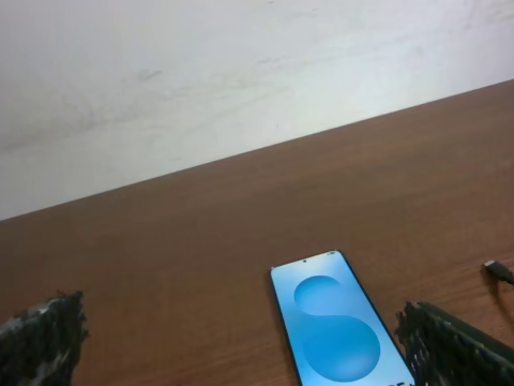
Q1. how far away is the phone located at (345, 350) from the camera in this shot
Measure in m. Digits only.
A1. 0.262

Q2. how far left right up down to get on the phone
Measure in m.
A2. 0.073 right; 0.149 down

